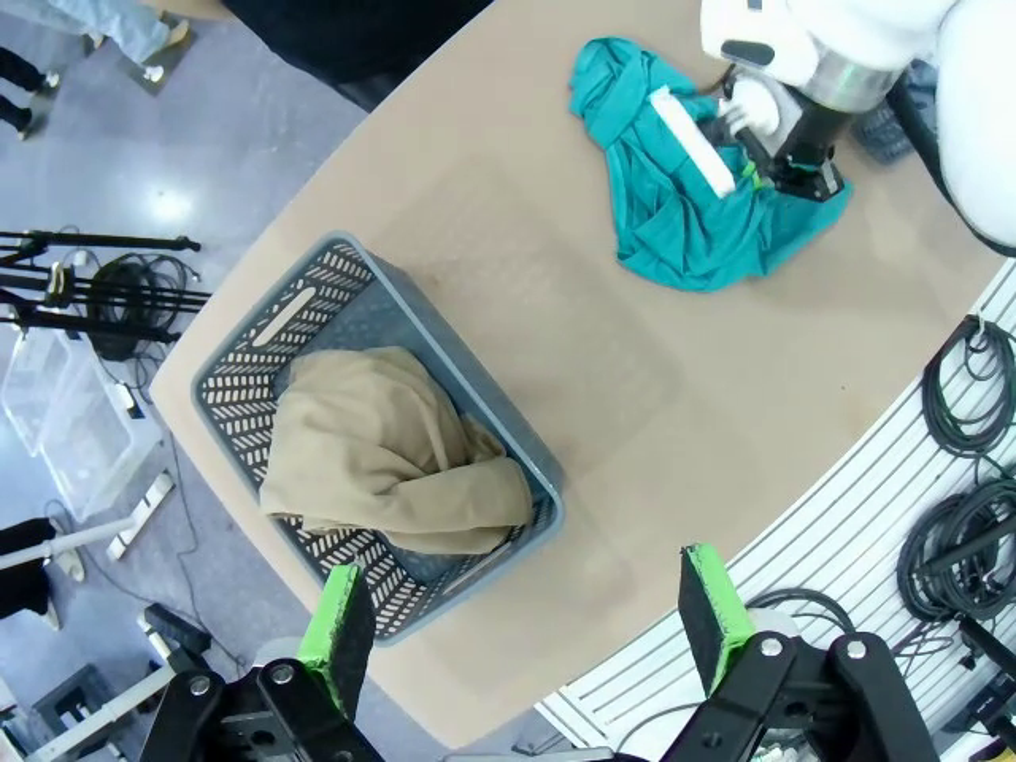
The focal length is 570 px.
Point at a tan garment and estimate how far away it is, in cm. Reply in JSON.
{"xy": [375, 451], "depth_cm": 43.6}
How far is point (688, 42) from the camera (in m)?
0.501
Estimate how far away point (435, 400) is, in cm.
50.6
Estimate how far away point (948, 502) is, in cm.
58.8
